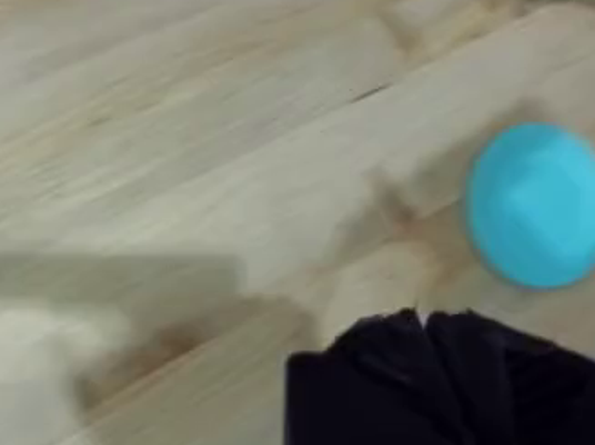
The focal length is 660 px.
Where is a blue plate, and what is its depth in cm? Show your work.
Location: (541, 191)
Opposite edges: (510, 278), (573, 135)
Size in the image = sqrt((573 - 510)^2 + (278 - 135)^2) = 156 px
Real size: about 11.5 cm
Distance = focal length * real size / size in the image = 660 * 11.5 / 156 = 48.7 cm
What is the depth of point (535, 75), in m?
0.474
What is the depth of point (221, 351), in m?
0.401
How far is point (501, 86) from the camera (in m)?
0.466
